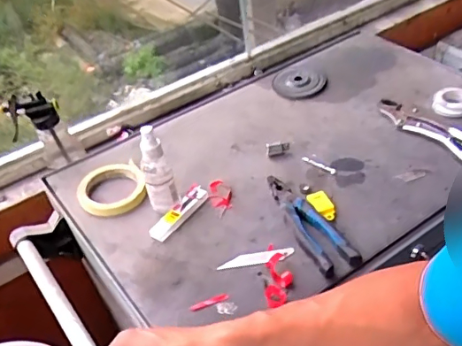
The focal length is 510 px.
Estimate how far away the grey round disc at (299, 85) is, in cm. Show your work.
Opposite edges: (272, 83), (327, 83)
True size across the line of sight ≈ 10.2 cm
Size in pixels = 327 - 272 = 55 px
Distance from the camera = focal length * true size / size in pixels = 510 * 10.2 / 55 = 94.6 cm
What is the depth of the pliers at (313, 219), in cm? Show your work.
Opposite edges: (267, 176), (357, 266)
True size across the line of sight ≈ 17.1 cm
Size in pixels = sqrt((357 - 267)^2 + (266 - 176)^2) = 127 px
Distance from the camera = focal length * true size / size in pixels = 510 * 17.1 / 127 = 68.7 cm
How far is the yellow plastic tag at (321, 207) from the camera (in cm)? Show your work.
Opposite edges: (308, 194), (334, 220)
True size across the line of sight ≈ 5.1 cm
Size in pixels = sqrt((334 - 308)^2 + (220 - 194)^2) = 37 px
Distance from the camera = focal length * true size / size in pixels = 510 * 5.1 / 37 = 70.3 cm
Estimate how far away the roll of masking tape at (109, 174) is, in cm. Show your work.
Opposite edges: (76, 190), (146, 190)
True size across the line of sight ≈ 10.5 cm
Size in pixels = 146 - 76 = 70 px
Distance from the camera = focal length * true size / size in pixels = 510 * 10.5 / 70 = 76.5 cm
